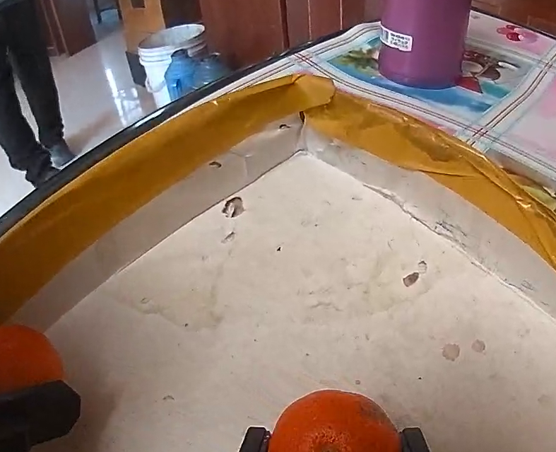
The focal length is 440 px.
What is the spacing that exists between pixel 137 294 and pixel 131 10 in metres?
2.208

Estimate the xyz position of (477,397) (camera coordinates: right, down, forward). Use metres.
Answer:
(0.066, 0.055, 0.125)

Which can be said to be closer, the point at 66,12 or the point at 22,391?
the point at 22,391

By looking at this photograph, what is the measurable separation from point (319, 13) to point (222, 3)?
1.217ft

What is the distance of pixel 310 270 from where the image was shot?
0.171 m

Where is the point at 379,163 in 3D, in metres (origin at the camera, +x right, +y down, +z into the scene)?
(0.043, -0.028, 0.183)

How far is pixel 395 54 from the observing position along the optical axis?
28.9 centimetres

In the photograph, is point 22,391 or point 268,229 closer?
point 22,391

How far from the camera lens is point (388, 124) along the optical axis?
171mm

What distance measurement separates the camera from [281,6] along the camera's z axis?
124.2 cm

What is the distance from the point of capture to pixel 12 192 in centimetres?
175.1

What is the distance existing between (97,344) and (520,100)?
31.0cm

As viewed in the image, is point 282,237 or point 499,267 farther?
point 282,237

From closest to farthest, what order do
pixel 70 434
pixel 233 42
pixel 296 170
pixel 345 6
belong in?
1. pixel 70 434
2. pixel 296 170
3. pixel 345 6
4. pixel 233 42

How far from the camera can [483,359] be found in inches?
5.27

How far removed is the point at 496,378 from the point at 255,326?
0.292 ft

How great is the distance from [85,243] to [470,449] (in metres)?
0.164

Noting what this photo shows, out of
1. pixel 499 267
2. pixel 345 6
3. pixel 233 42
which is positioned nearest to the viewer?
pixel 499 267

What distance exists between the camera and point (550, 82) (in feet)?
0.956

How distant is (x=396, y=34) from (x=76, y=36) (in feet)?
12.072

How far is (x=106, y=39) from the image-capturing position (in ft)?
10.619

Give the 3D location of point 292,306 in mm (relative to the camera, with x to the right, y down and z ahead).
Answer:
(5, 30, 161)

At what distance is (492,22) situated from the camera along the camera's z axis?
1.219ft
